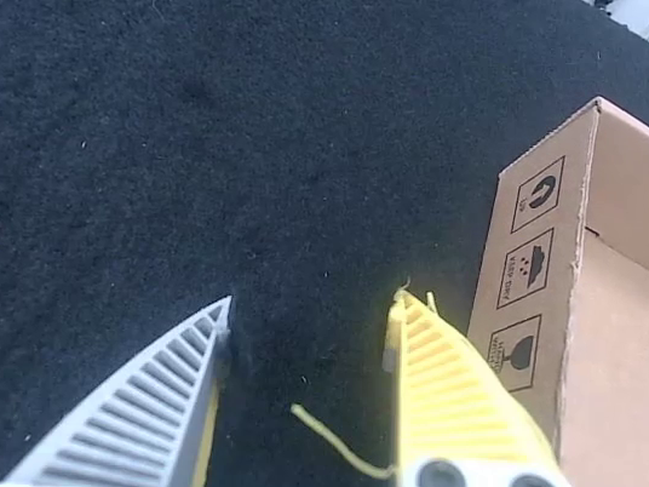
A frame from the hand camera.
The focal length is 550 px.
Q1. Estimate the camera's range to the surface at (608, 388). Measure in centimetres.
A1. 19.3 centimetres

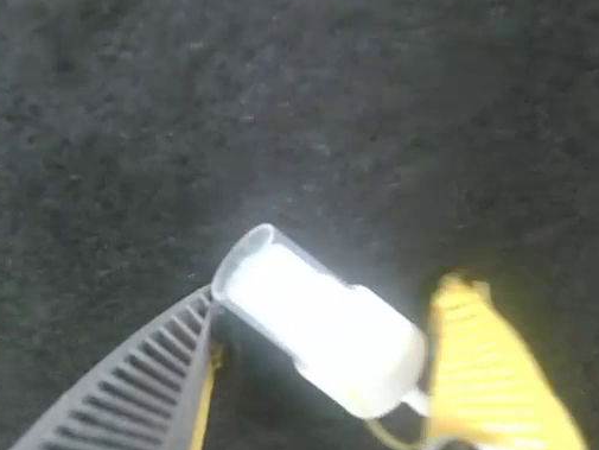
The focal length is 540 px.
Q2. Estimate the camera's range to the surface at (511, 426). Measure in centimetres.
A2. 8.8 centimetres

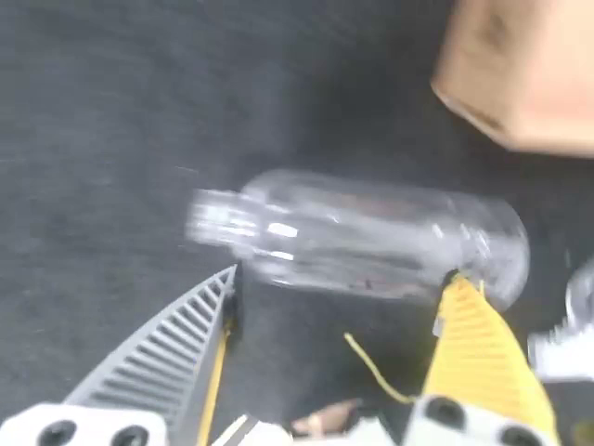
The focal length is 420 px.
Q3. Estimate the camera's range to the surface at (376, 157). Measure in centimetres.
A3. 16.3 centimetres

